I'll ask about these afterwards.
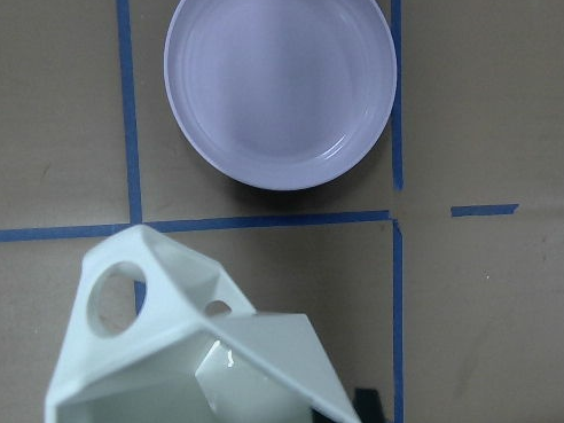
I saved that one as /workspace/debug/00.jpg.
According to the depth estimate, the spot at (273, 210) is 48.7 cm from the camera.
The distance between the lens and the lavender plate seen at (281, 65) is 47.2 cm.
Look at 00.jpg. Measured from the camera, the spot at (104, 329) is 18.5 cm away.
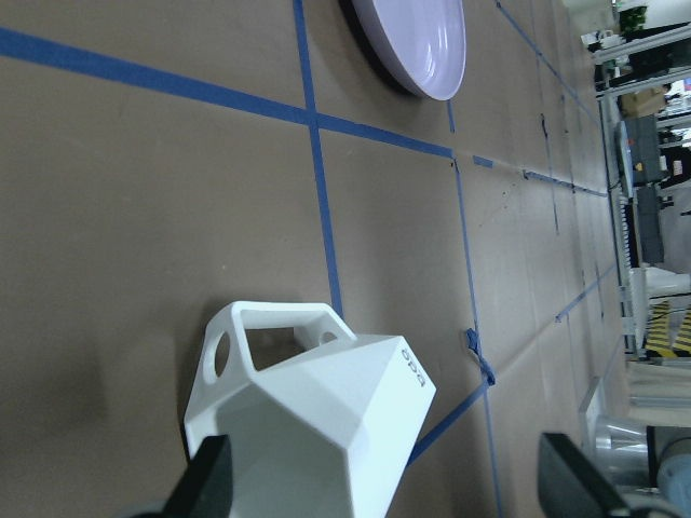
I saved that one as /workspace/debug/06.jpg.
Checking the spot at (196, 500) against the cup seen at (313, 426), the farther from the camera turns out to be the cup seen at (313, 426).
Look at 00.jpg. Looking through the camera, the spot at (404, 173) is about 51.3 cm away.
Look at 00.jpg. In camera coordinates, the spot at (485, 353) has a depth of 55.3 cm.
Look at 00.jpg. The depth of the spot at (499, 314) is 55.3 cm.
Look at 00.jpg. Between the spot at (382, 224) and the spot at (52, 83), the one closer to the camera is the spot at (52, 83).
